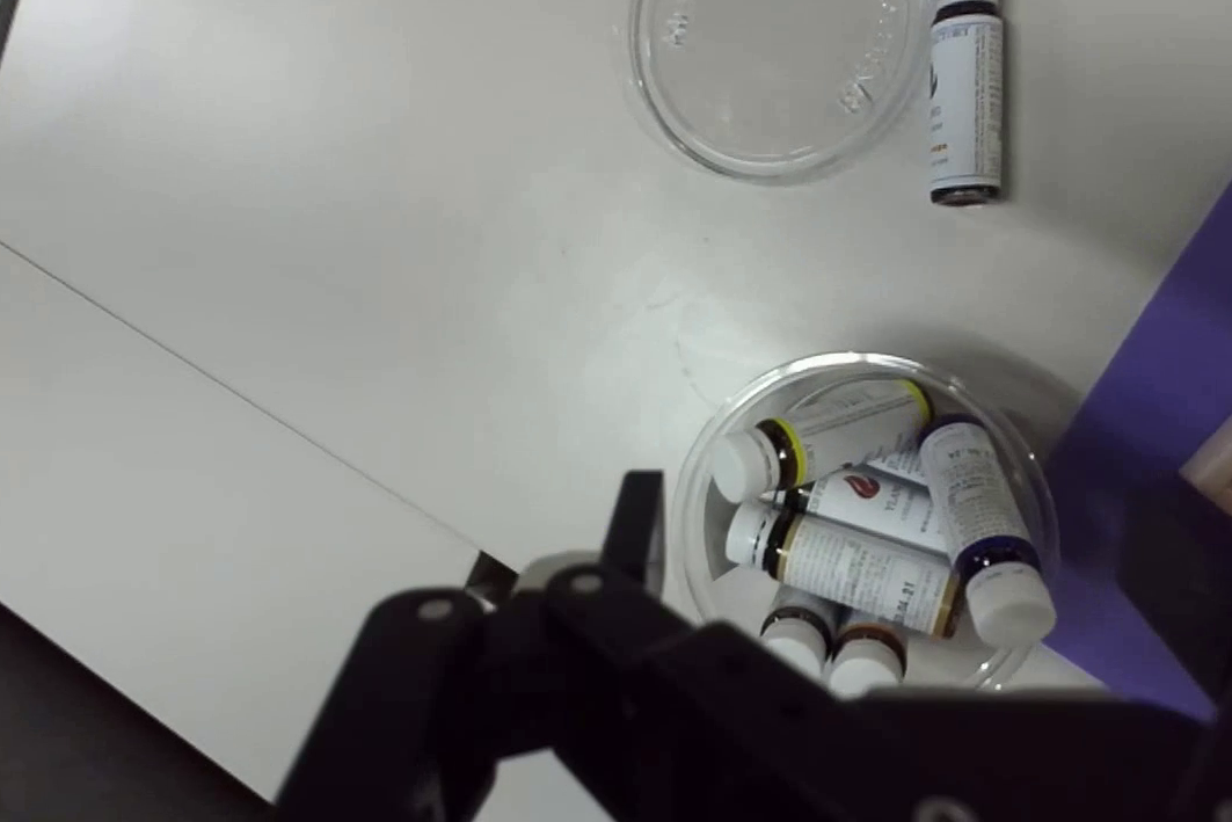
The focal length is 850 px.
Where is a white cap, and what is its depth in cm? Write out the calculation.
Pixel: (1008, 599)
Endpoints: (997, 566), (1024, 646)
Apparent size = √((1024 - 997)² + (646 - 566)²) = 84 px
Actual size ≈ 2.4 cm
Distance from the camera = focal length × actual size / apparent size = 850 × 2.4 / 84 = 24.3 cm
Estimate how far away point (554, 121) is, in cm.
34.9
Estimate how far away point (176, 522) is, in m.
0.42
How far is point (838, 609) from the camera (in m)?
0.29
